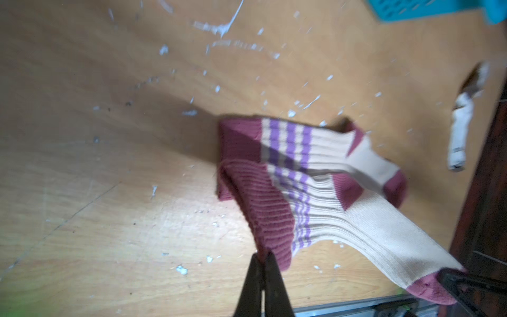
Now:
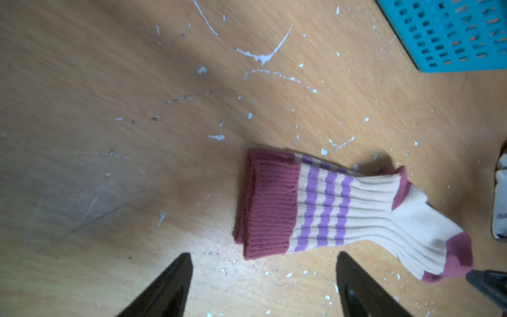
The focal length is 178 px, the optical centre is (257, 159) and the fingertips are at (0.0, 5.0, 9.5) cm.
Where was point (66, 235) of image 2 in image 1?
[76, 213]
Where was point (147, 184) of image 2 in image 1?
[135, 163]
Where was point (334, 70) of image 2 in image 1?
[294, 32]
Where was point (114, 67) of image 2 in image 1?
[78, 59]
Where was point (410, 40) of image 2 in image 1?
out of view
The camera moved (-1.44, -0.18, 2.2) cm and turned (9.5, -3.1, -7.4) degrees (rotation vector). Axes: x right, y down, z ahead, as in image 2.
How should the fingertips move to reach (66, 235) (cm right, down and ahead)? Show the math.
Same point in image 1: (76, 213)
Lens distortion: small
Without the rotation = (76, 213) rotated by (-9.5, 3.1, 7.4) degrees = (79, 219)
Disparity in y = 219 - 235 = -16 px
Pixels from centre = 219 - 159 = 60 px
Depth = (focal length * move down - pixels from centre * move ahead) / disparity = (178 * (-0.18) - 60 * 2.2) / (-16) = (-32.04 - 132) / (-16) = -164.04 / (-16) = 10.3 cm
Right of the camera: about -11.1 cm
Down from the camera: about 4.1 cm
From the fingertips = (right, down, depth) - fingertips = (-11.1, 4.1, 10.3) - (0.0, 5.0, 9.5) = (-11.1, -0.9, 0.8) cm
Between the fingers? no
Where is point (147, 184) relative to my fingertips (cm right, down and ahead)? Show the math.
Same point in image 1: (135, 163)
Lens distortion: small
Without the rotation = (135, 163) rotated by (-9.5, 3.1, 7.4) degrees = (146, 177)
Disparity in y = 177 - 184 = -7 px, too small to triangulate
Estimated depth: about 12.0 cm
Right of the camera = (x - centre x) * depth / focal length = (147 - 257) * 12.0 / 178 = -7.4 cm
Down from the camera = (y - centre y) * depth / focal length = (184 - 159) * 12.0 / 178 = 1.7 cm
From the fingertips = (right, down, depth) - fingertips = (-7.4, 1.7, 12.0) - (0.0, 5.0, 9.5) = (-7.4, -3.3, 2.5) cm
Between the fingers? no
